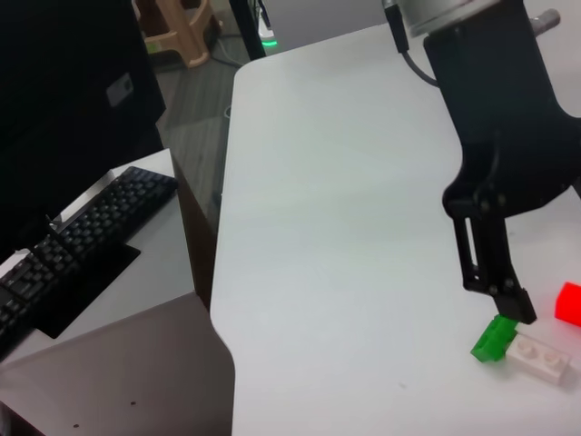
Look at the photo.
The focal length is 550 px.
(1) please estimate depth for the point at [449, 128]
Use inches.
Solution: 19.3
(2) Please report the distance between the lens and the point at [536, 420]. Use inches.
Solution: 11.9
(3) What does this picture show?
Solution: It shows a black gripper above a white table with small colourful toy bricks, next to another surface on the left.
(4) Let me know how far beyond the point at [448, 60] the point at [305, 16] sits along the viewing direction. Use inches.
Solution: 19.9
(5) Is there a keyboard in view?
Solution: Yes, there is a black keyboard on the left.
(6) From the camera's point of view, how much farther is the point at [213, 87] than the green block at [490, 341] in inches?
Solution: 73.0
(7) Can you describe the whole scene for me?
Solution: A black robot gripper reaches down over a white tabletop, close to a few small toy bricks in the lower right. To the left, a black keyboard sits on a separate pale surface. Between the two surfaces the floor is visible, with a light brown, wooden-looking object in the background.
